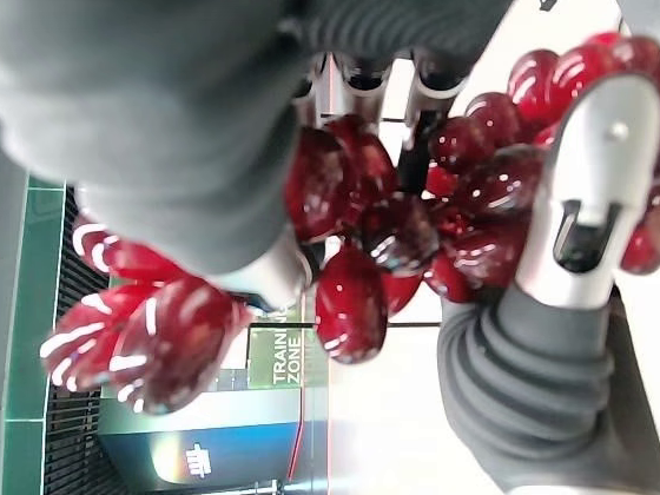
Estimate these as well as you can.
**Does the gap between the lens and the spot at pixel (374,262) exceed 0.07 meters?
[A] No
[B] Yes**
[B]

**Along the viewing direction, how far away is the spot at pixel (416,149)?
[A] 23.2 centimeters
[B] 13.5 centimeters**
[B]

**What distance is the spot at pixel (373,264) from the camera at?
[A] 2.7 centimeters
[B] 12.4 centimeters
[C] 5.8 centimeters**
[B]

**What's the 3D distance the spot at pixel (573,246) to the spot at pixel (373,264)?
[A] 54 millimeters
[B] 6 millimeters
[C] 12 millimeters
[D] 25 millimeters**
[A]

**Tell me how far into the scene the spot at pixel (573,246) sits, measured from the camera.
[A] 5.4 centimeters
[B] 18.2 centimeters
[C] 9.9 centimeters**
[C]

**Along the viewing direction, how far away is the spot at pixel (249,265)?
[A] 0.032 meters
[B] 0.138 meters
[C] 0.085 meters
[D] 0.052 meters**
[C]

